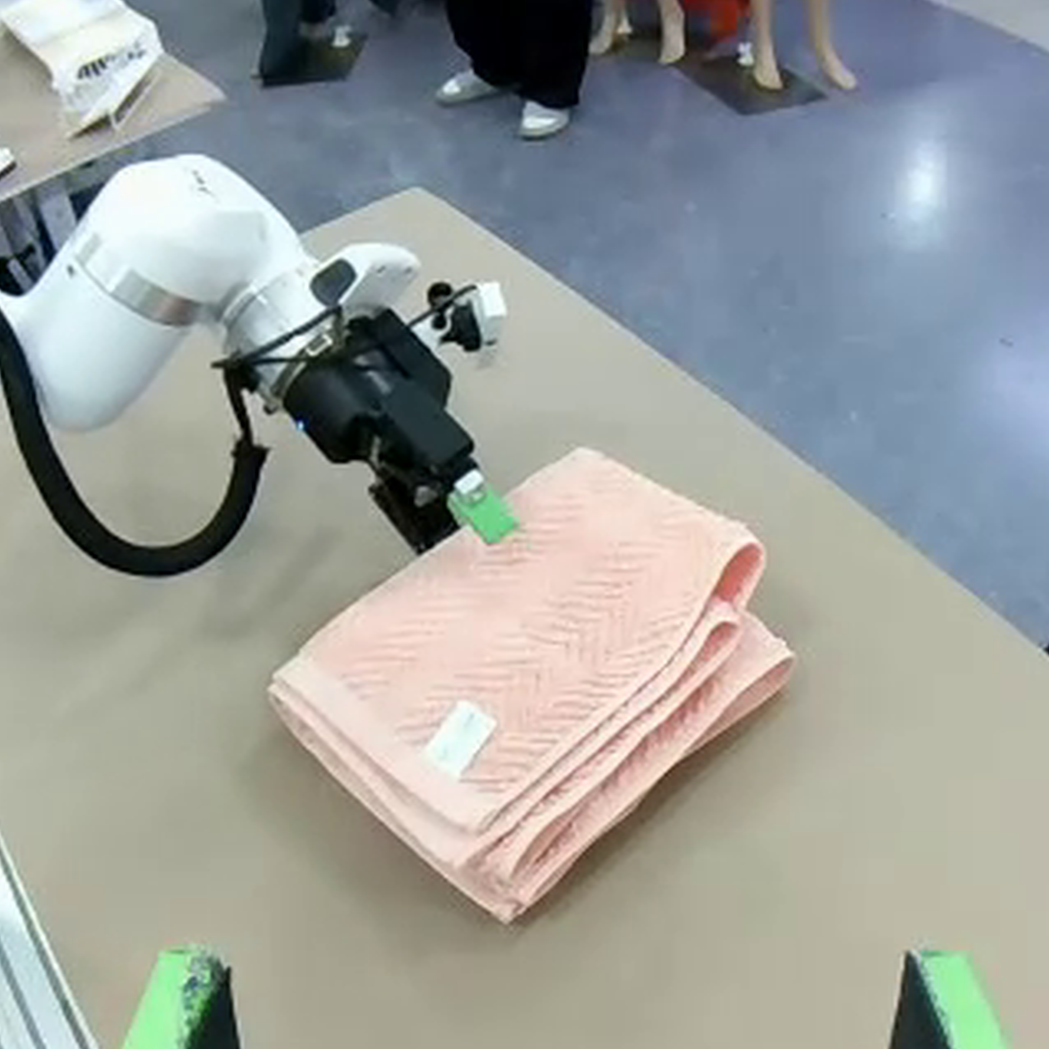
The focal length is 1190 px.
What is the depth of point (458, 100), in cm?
319.0
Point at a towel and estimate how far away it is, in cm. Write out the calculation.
Pixel: (508, 695)
Opposite edges: (375, 812), (717, 514)
Apparent span = √((717 - 375)² + (812 - 514)²) = 454 px
Real span ≈ 26.6 cm
Distance from the camera = focal length · real span / apparent span = 1190 · 26.6 / 454 = 69.7 cm
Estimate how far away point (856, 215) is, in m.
2.596
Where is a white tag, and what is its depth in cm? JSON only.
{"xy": [455, 738], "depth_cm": 62.1}
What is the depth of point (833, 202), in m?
2.644
